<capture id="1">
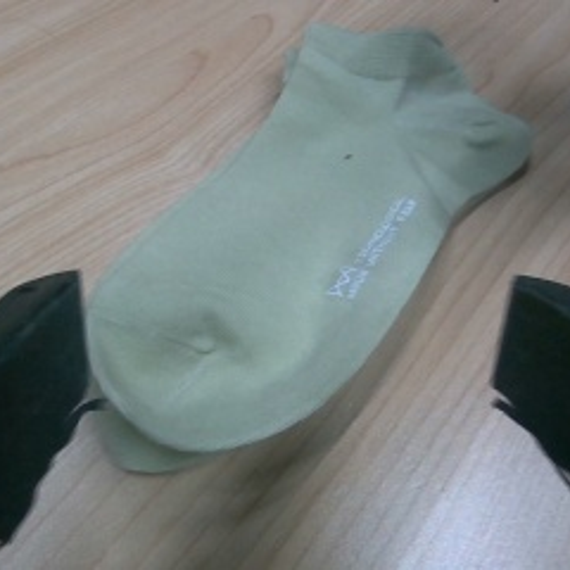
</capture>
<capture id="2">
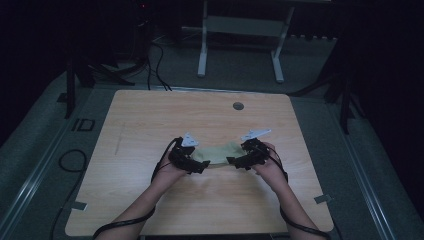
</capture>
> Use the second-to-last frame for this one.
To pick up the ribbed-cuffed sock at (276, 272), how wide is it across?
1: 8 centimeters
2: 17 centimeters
1
